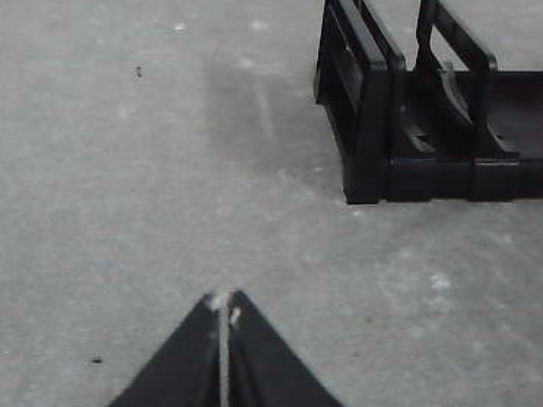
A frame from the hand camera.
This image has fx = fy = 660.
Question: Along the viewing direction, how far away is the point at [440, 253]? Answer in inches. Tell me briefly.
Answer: The distance between the lens and the point at [440, 253] is 12.6 inches.

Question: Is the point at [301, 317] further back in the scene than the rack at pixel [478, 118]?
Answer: Nope

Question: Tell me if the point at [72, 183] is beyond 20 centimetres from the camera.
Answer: Yep

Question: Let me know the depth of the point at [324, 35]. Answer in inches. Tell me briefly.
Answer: From the lens, the point at [324, 35] is about 16.0 inches away.

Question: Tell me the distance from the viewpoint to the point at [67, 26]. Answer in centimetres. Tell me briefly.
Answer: The distance from the camera to the point at [67, 26] is 50.8 centimetres.

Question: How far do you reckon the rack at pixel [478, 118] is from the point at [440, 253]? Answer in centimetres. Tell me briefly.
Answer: distance from the rack at pixel [478, 118] to the point at [440, 253] is roughly 7.7 centimetres

